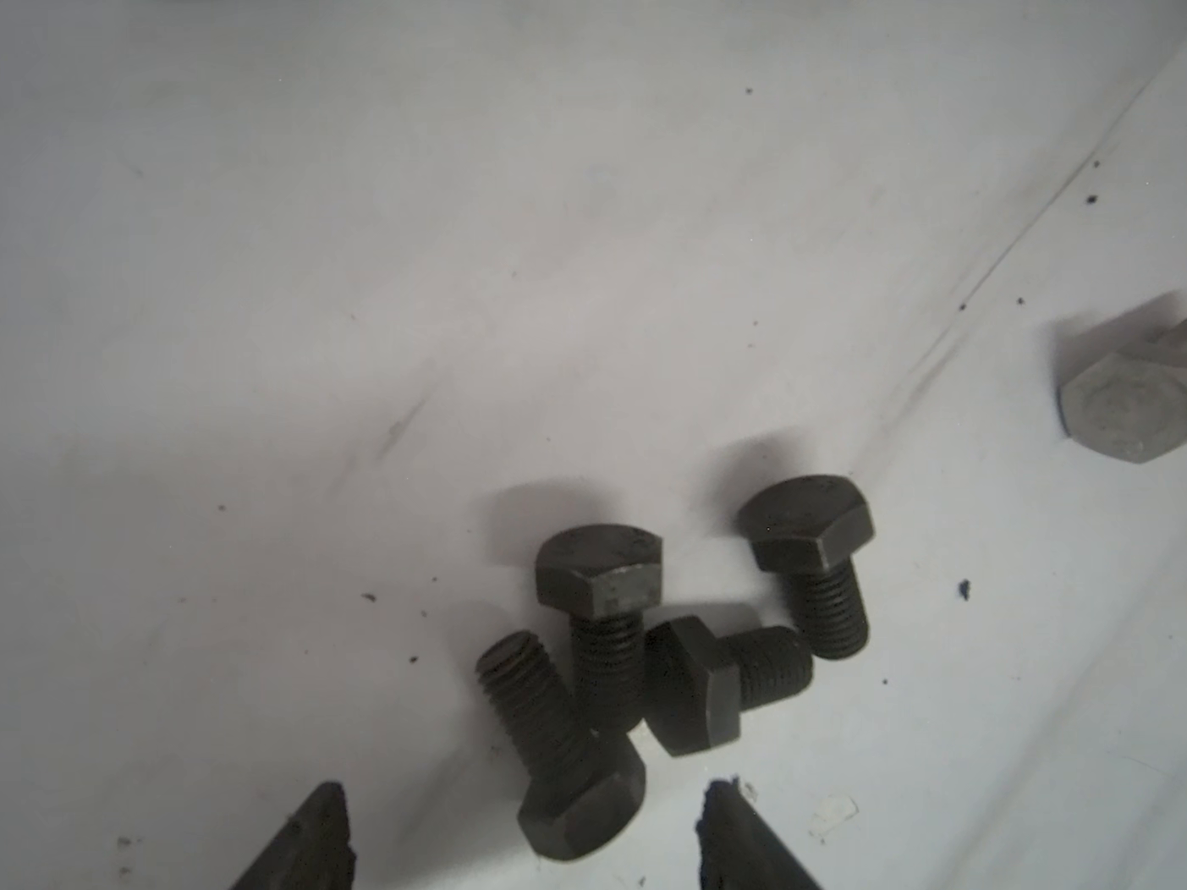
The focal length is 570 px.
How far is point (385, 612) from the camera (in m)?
0.105
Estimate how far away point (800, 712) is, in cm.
12.9
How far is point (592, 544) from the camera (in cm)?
10.1
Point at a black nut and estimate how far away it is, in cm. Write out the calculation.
Location: (803, 523)
Edge pixels: (785, 481), (829, 569)
Size in the image = sqrt((829 - 785)**2 + (569 - 481)**2) = 98 px
Actual size ~ 2.0 cm
Depth = focal length * actual size / size in the image = 570 * 2.0 / 98 = 11.6 cm
